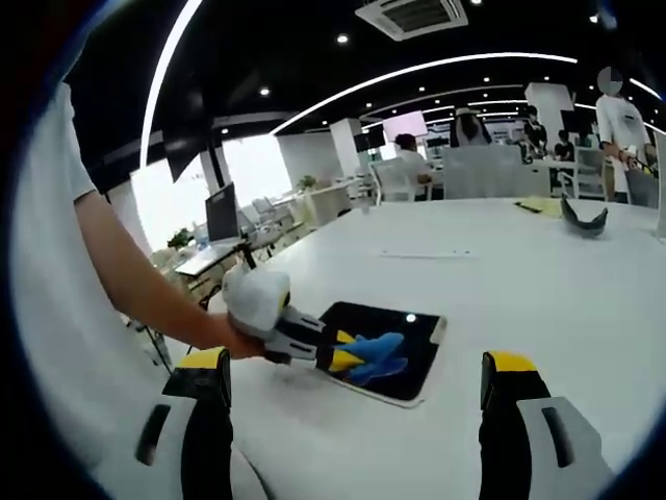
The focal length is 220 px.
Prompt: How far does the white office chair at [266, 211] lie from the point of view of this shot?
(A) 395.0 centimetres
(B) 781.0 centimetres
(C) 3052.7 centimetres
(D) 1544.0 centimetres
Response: (A)

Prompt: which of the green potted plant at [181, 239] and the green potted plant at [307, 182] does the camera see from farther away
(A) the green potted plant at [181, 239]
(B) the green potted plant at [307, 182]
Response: (B)

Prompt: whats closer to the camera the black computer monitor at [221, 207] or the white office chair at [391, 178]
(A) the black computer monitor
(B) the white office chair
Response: (A)

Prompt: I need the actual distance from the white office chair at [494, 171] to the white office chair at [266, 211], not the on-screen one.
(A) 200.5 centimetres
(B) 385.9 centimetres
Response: (B)

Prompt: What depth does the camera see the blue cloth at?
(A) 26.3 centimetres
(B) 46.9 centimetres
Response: (A)

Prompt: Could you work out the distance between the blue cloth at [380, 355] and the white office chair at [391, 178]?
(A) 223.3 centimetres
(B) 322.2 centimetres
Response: (A)

